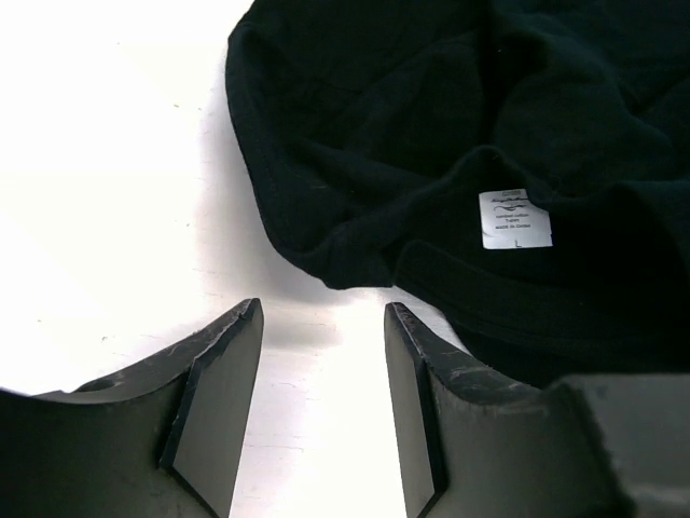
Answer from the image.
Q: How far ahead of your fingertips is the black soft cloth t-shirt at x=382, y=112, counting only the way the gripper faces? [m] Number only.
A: 0.127
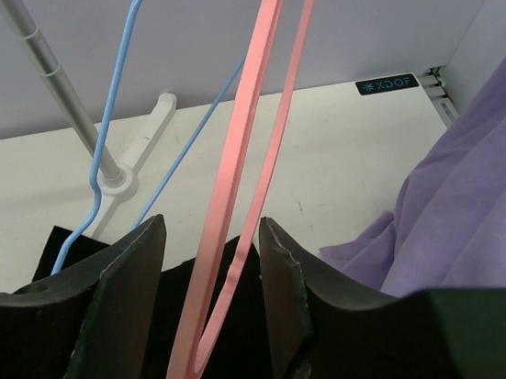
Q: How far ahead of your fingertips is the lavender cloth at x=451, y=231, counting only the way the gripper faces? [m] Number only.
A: 0.070
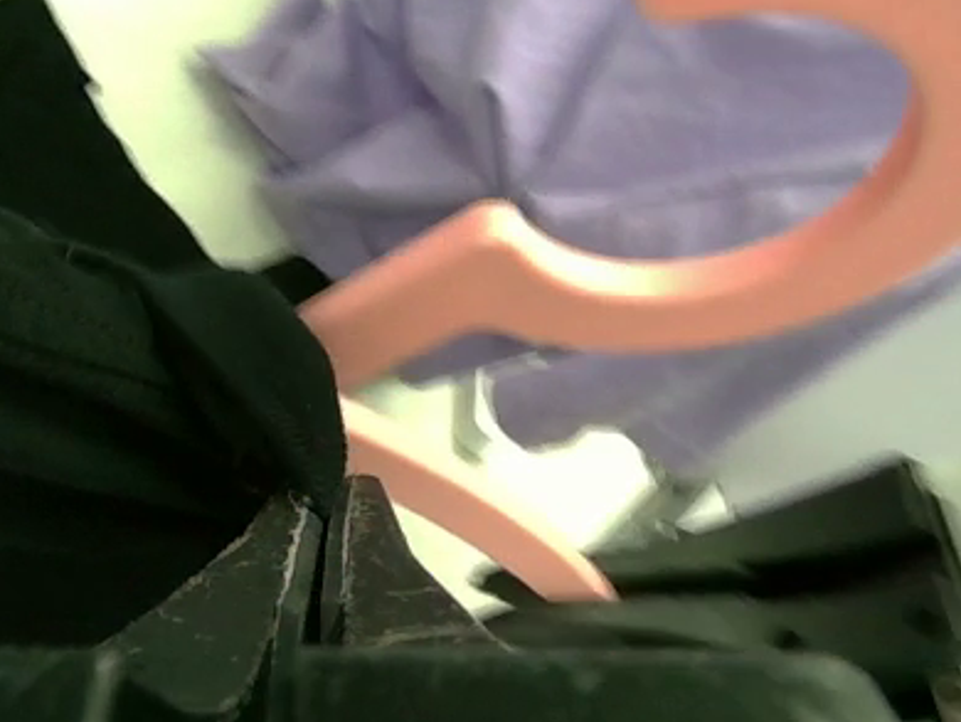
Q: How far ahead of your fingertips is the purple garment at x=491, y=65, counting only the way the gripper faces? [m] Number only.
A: 0.307
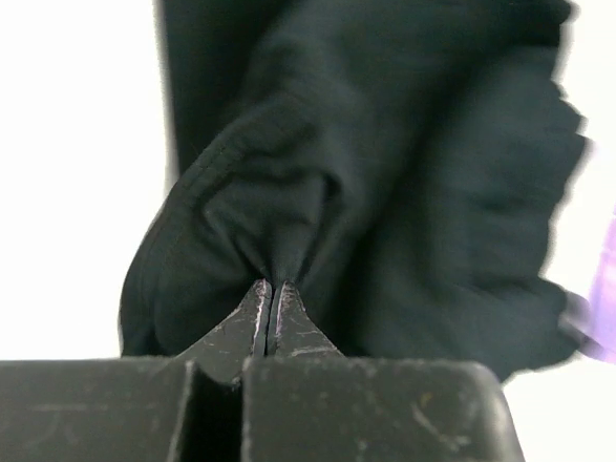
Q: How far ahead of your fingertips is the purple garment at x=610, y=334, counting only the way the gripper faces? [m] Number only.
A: 0.120
